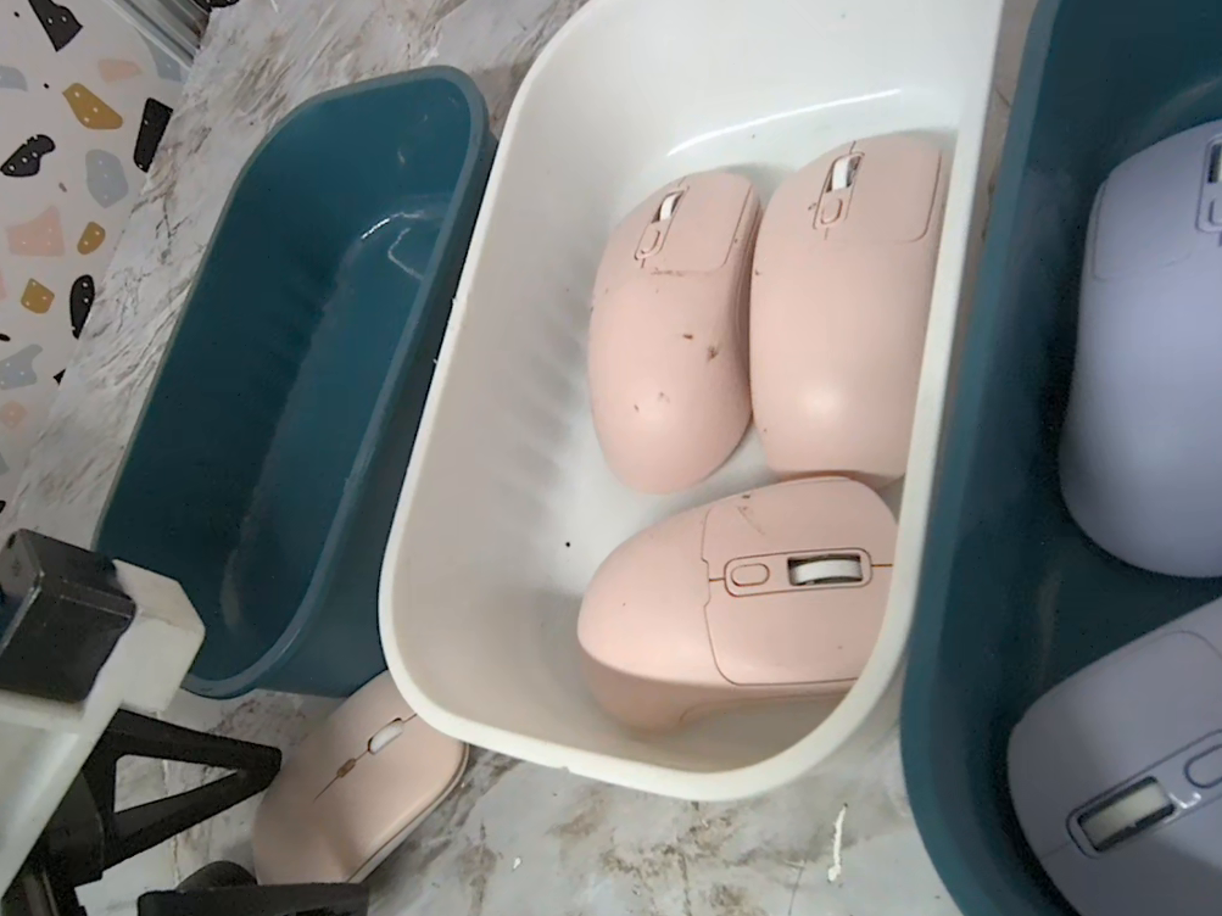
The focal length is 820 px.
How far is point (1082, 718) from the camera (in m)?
0.178
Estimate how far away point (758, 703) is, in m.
0.230
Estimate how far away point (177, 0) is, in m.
0.642
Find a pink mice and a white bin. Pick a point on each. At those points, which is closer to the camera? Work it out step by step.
Pink mice: at (732, 613), depth ≈ 22.2 cm
White bin: at (814, 34), depth ≈ 27.1 cm
Compare the depths: 22.2 < 27.1
Closer to the camera: pink mice
